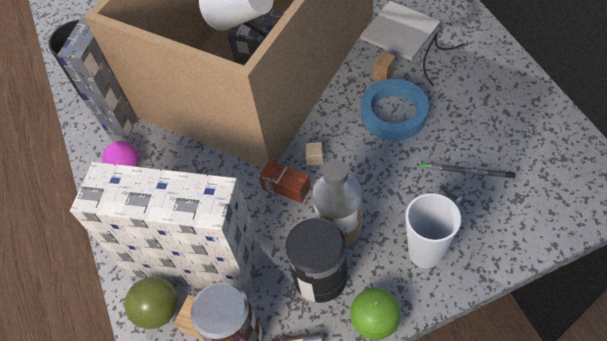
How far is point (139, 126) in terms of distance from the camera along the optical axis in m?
0.964

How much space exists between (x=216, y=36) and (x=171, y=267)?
0.479 m

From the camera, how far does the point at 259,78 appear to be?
0.741 meters

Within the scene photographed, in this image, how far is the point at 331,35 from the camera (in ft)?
2.975

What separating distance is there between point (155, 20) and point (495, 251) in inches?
24.34

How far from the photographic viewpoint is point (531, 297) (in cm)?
134.0

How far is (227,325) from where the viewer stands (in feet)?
2.106

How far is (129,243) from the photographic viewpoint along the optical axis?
712mm

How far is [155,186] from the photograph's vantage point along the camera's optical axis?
2.181 ft

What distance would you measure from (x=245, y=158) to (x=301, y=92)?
0.134 meters

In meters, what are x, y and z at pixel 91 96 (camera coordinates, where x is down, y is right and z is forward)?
(-0.111, -0.315, 0.875)

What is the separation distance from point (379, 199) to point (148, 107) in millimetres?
392

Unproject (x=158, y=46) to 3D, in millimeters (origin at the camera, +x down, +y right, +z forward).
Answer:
(-161, -188, 757)

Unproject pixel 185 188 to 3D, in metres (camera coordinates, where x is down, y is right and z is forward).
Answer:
(0.021, -0.134, 0.660)

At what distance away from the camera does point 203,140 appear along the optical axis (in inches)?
36.32

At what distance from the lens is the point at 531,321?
1.395 meters
